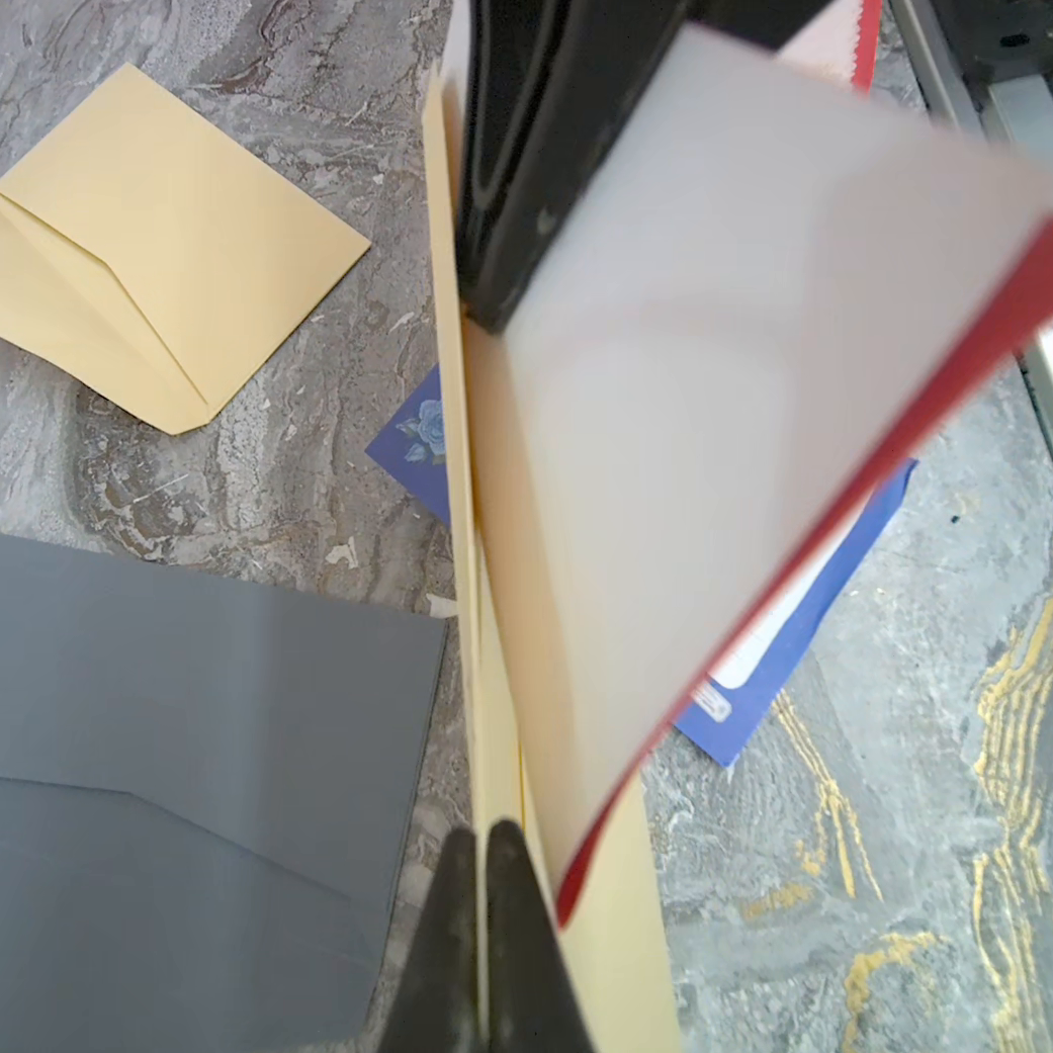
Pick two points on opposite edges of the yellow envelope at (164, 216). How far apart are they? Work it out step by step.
Physical size ≈ 14.4 cm
Endpoints: (55, 363), (225, 135)
Size in pixels = sqrt((225 - 55)^2 + (363 - 135)^2) = 284 px
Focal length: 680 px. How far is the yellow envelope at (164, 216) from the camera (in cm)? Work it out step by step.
Depth = focal length * physical size / size in pixels = 680 * 14.4 / 284 = 34.5 cm
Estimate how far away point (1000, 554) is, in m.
0.230
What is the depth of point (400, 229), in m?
0.322
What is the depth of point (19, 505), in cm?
31.1
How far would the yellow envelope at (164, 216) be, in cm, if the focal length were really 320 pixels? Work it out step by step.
Depth = focal length * physical size / size in pixels = 320 * 14.4 / 284 = 16.2 cm
